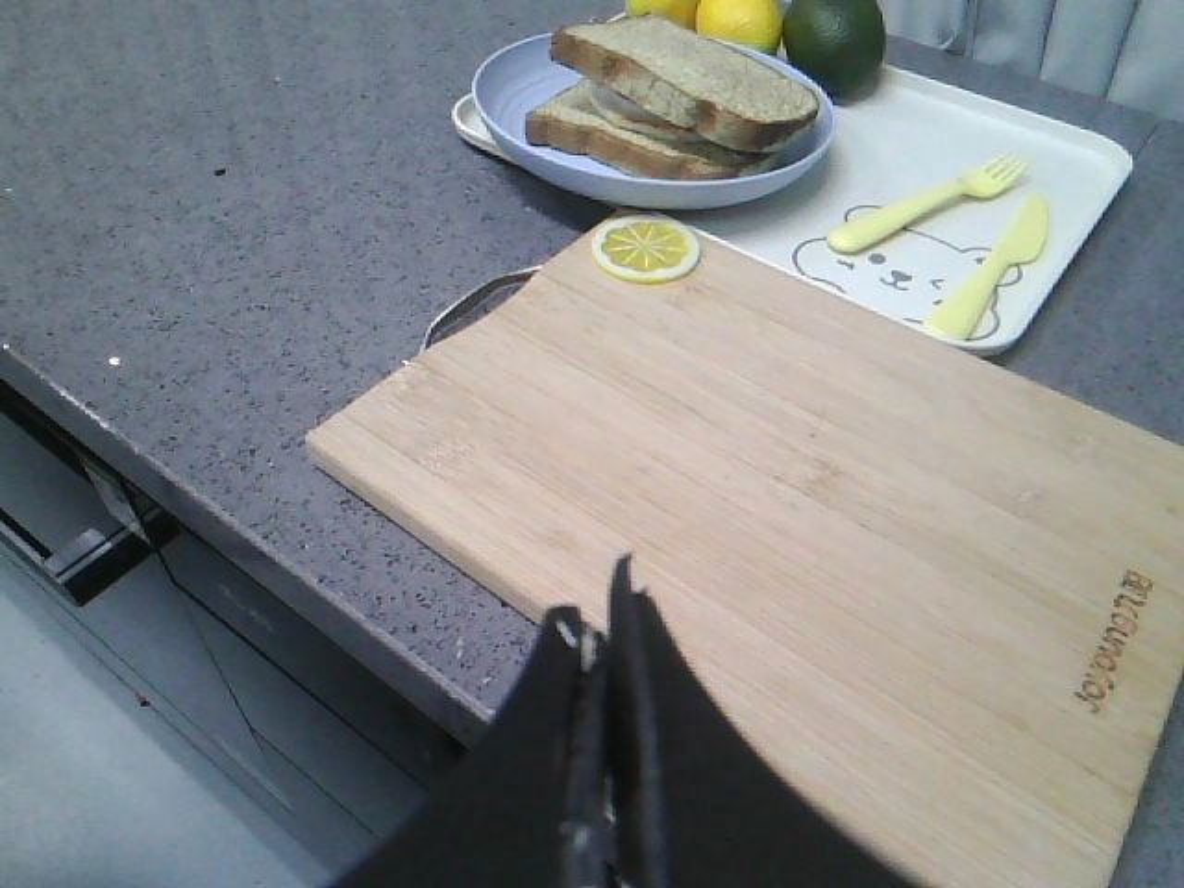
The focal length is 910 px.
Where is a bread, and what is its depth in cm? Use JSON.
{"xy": [568, 121], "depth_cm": 54.5}
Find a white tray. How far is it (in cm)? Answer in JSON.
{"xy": [918, 130], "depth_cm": 61.7}
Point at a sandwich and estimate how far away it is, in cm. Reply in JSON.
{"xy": [672, 102], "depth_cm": 50.3}
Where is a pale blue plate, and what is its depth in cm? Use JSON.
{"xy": [520, 74], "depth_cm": 60.1}
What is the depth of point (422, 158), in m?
0.58
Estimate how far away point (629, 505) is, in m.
0.37
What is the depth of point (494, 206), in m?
0.55
